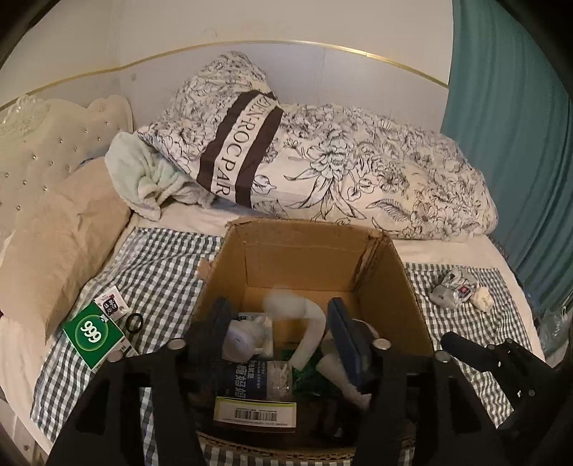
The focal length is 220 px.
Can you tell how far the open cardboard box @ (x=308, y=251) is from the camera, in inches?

approx. 13.0 inches

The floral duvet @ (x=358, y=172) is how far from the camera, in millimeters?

approx. 482 millimeters

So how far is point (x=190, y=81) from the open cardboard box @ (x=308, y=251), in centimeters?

approx. 74.9 centimeters

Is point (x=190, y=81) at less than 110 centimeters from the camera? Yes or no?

yes

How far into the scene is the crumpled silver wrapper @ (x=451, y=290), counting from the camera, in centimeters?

approx. 33.9 centimeters

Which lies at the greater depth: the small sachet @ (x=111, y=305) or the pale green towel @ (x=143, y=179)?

the pale green towel

